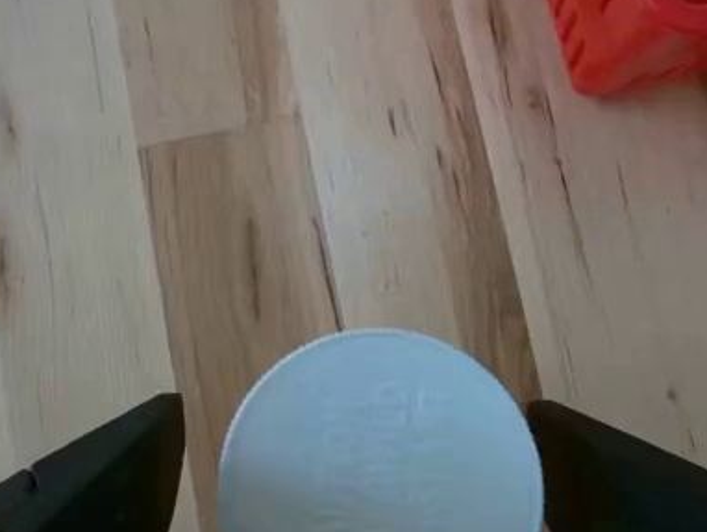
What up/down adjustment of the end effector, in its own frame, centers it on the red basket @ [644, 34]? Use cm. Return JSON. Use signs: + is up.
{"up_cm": 6.9}
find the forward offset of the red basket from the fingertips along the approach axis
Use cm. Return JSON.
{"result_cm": 3.0}
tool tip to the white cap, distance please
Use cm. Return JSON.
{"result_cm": 2.9}
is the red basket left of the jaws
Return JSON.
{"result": false}
